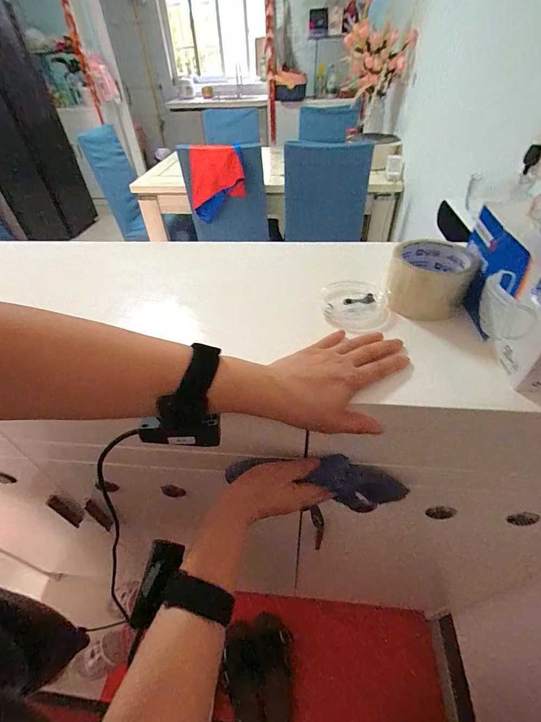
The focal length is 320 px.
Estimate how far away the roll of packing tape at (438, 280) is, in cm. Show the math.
Edge pixels: (388, 272), (476, 272)
Real size ≈ 10.6 cm
Size in pixels = 476 - 388 = 88 px
Distance = focal length · real size / size in pixels = 320 · 10.6 / 88 = 38.5 cm
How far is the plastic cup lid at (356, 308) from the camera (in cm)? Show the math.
Edge pixels: (321, 309), (389, 309)
Real size ≈ 8.3 cm
Size in pixels = 389 - 321 = 68 px
Distance = focal length · real size / size in pixels = 320 · 8.3 / 68 = 39.1 cm
